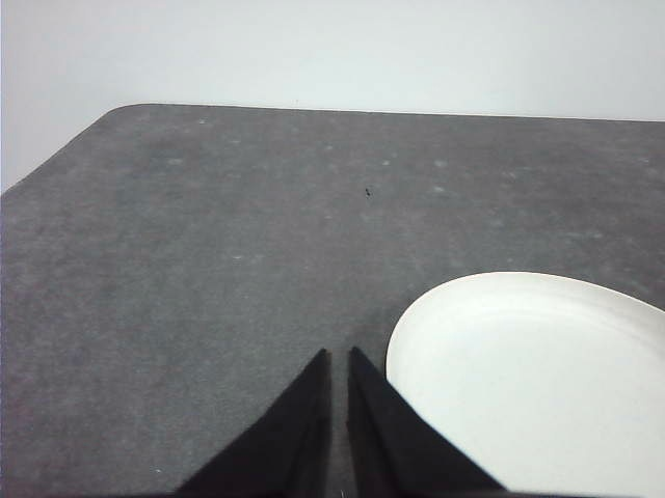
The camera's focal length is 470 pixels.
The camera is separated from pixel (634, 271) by 0.39 m.
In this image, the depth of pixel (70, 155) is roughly 0.53 m.
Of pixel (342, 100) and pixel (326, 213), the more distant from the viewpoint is pixel (342, 100).
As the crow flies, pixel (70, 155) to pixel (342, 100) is 0.38 m.
